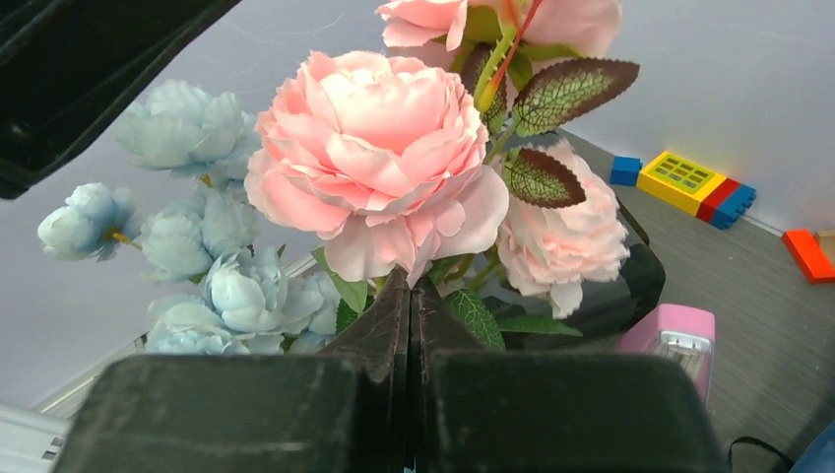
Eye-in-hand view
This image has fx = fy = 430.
Suppose a robot drags the pink metronome a little to the right. Relative to the image, is that toward the centre or away from the centre?
A: away from the centre
B: toward the centre
A
Assuming identical actual sizes, which would cover more pixels: the tall pink bloom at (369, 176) or the pink metronome?
A: the tall pink bloom
B: the pink metronome
A
If I tell someone standing where the camera is to look left of the tall pink bloom to find the pink metronome, is that correct advice?
A: yes
B: no
B
